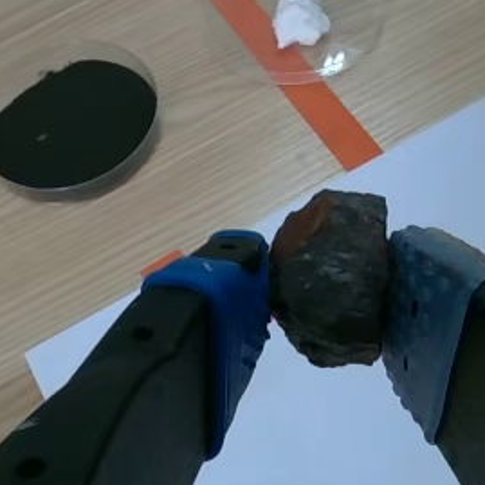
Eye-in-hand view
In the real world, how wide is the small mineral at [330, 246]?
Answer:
2.1 cm
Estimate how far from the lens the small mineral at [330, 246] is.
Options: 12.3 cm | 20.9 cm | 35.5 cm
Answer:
12.3 cm
